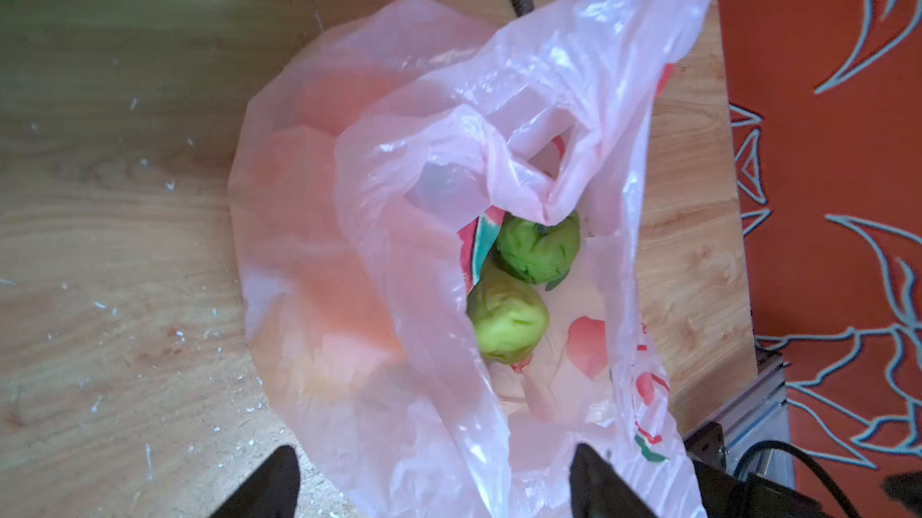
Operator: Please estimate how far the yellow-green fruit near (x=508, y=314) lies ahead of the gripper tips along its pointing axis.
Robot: 0.142 m
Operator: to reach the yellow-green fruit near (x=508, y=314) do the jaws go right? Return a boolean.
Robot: True
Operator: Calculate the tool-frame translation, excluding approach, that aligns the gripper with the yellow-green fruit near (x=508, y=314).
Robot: Right: 0.057 m, down: 0.052 m
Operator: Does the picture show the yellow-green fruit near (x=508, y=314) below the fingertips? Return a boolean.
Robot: False
